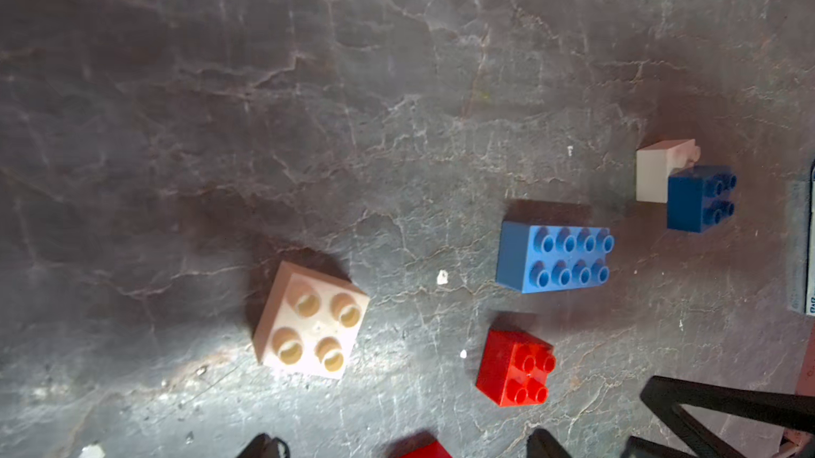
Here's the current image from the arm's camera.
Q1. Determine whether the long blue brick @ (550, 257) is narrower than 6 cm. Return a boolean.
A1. True

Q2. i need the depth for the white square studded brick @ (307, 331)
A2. ~13 cm.

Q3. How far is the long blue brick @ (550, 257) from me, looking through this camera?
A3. ~18 cm.

